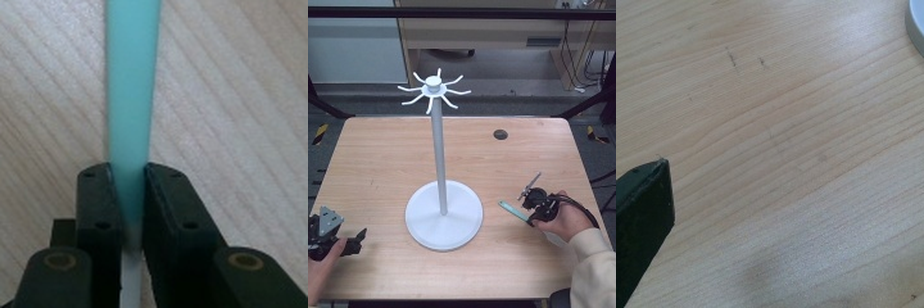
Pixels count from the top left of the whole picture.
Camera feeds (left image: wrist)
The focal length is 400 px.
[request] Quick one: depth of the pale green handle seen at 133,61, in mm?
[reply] 94
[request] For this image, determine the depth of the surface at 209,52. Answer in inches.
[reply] 4.4
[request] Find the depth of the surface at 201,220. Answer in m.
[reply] 0.077
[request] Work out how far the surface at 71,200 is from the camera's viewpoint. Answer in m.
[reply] 0.109
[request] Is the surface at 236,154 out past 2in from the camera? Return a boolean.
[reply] True
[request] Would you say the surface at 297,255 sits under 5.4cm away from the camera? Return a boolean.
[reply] False
